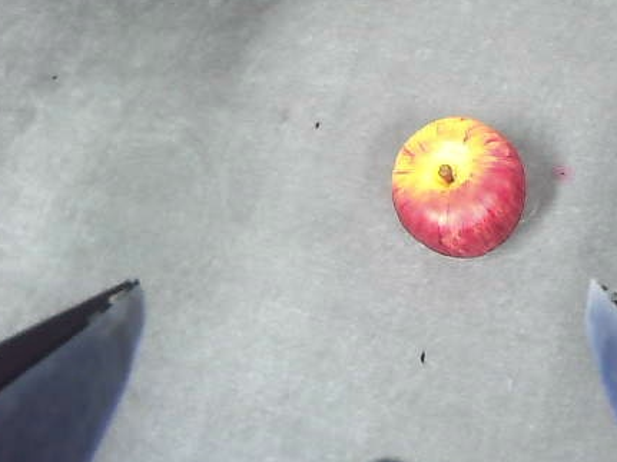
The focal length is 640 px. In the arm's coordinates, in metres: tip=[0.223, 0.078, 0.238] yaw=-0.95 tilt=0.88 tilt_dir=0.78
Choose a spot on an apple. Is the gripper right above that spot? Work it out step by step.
Apple: pixel (458, 186)
Spot straight below the gripper: (459, 433)
Gap right in the picture ≈ 0.009 m
Gap up in the picture ≈ 0.108 m
Picture right, in the arm's axes = (cos(yaw), sin(yaw)) = (cos(-0.95), sin(-0.95)) = (0.582, -0.813)
Picture up, in the arm's axes = (-sin(yaw), cos(yaw)) = (0.813, 0.582)
Move = gap right × picture right + gap up × picture up = 0.009 × (0.582, -0.813) + 0.108 × (0.813, 0.582) = (0.093, 0.056) m
New position = tip + move = (0.223, 0.078) + (0.093, 0.056) = (0.316, 0.134) m
Length of the move = √(0.093² + 0.056²) = 0.109 m
Lined up (within 0.02 m)? 0.109 ≥ 0.02, so no
